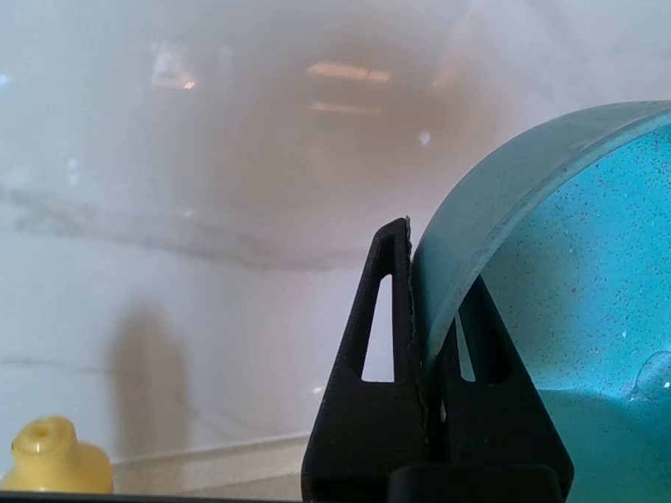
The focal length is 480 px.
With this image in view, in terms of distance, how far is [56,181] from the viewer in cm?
32.1

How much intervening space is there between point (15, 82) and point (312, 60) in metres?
0.181

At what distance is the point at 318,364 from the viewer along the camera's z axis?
1.450 ft

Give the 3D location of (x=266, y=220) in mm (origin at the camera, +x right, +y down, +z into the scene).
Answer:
(-53, -23, 371)

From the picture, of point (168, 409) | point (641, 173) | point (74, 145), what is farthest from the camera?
point (168, 409)

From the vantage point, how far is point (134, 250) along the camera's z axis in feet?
1.164

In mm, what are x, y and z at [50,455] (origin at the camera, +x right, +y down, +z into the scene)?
(-150, 108, 255)

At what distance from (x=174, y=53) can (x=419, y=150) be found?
0.618 ft

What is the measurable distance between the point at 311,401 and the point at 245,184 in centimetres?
22.2

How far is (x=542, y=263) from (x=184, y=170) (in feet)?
0.865

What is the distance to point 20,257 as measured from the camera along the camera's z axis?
1.104 ft

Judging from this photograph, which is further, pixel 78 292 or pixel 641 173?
pixel 78 292

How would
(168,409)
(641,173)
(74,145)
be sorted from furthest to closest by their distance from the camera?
(168,409) → (74,145) → (641,173)

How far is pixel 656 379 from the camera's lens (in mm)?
145

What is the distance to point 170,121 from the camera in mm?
325

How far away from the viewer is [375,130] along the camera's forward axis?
1.200 feet

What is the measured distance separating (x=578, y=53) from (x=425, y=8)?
0.141m

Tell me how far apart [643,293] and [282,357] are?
0.329 meters

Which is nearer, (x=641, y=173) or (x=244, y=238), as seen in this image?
(x=641, y=173)

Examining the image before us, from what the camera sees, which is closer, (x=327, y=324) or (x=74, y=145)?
(x=74, y=145)

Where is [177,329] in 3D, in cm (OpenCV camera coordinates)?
(-12.7, 6.3, 39.1)

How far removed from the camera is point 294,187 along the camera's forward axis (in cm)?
36.5

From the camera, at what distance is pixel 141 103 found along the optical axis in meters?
0.317
